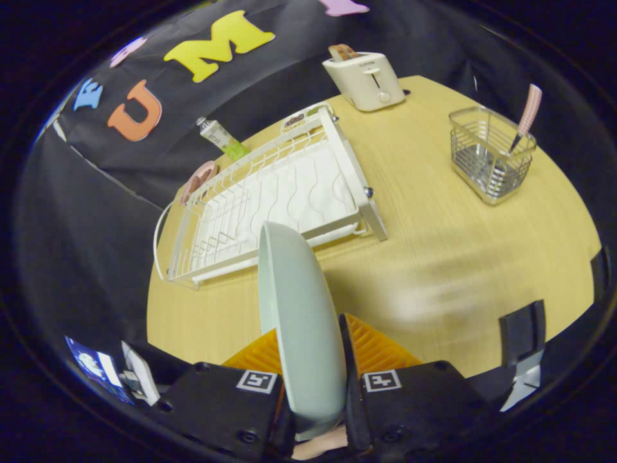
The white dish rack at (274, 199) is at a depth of 38.6 cm.
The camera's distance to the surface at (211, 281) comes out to 37.6 cm.
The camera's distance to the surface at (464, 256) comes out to 16.7 cm.
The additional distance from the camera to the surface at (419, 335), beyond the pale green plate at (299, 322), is 7.0 cm.
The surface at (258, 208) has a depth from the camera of 39.1 cm.
